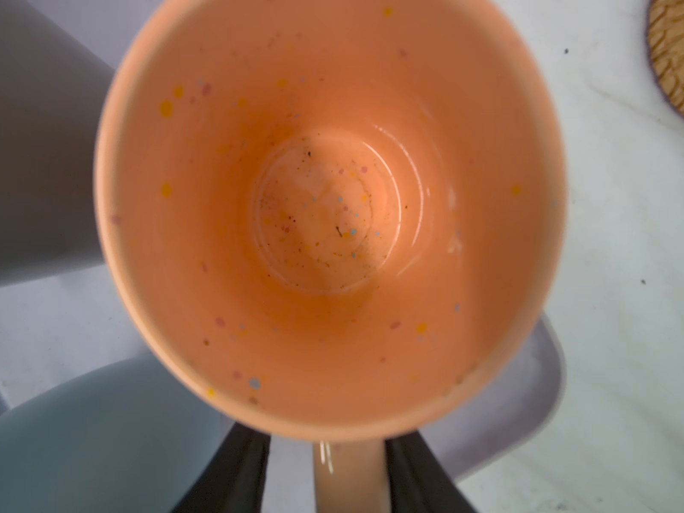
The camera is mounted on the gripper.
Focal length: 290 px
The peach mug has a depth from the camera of 123 millimetres.
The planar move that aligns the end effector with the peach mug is 2 millimetres right and 58 millimetres up.
